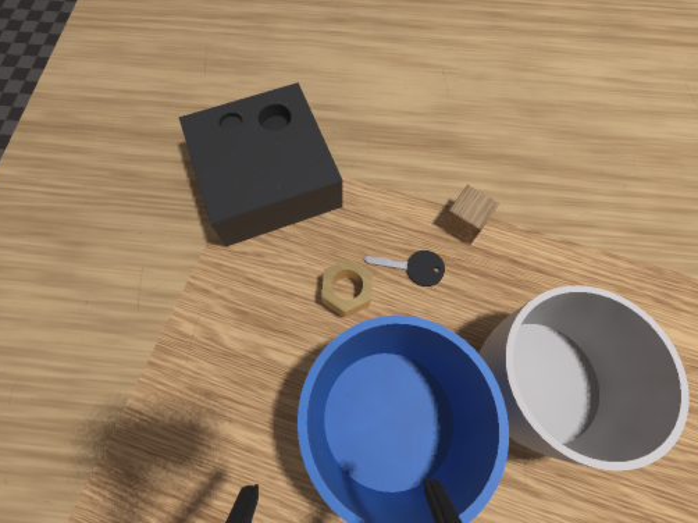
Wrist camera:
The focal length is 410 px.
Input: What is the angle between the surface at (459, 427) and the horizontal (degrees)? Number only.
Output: 81
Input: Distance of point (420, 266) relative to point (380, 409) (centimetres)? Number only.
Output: 9.9
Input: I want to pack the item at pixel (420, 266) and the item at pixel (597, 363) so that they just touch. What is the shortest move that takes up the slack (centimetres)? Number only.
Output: 4.7
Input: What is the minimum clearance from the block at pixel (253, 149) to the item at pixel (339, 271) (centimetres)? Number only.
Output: 4.6
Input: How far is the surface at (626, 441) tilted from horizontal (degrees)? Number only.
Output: 88
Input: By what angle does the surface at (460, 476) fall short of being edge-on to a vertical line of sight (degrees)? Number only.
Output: 6
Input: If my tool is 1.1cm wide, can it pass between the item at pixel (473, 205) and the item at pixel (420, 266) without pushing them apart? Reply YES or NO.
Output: YES
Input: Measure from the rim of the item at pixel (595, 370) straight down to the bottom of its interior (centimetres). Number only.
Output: 6.0
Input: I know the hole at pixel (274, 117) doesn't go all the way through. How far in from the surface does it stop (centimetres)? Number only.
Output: 1.2
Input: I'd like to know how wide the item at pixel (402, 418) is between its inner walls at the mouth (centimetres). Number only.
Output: 9.0
